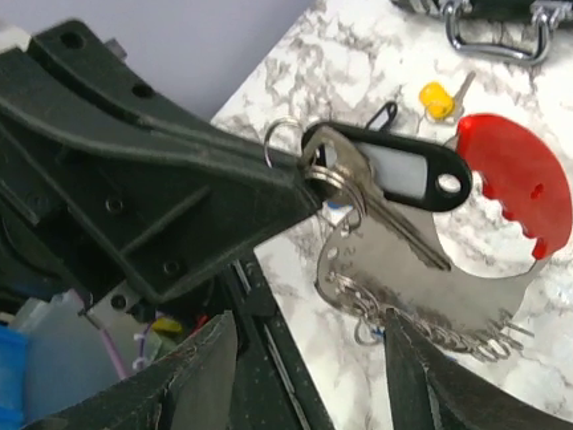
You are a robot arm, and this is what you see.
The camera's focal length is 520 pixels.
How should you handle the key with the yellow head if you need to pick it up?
Grip it gently by its yellow head, since that is the thickest part and the easiest to hold.
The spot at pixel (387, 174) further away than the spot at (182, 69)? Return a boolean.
false
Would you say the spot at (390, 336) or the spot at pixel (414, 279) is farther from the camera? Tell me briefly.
The spot at pixel (414, 279) is deeper.
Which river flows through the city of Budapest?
The Danube flows through Budapest.
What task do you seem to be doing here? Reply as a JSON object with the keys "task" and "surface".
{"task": "holding or moving a key and the items attached to it", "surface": "white speckled tabletop"}
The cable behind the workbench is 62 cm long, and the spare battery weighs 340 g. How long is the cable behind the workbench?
62 cm
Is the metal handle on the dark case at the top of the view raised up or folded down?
Folded down
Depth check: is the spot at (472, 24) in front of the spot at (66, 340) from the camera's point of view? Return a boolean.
true
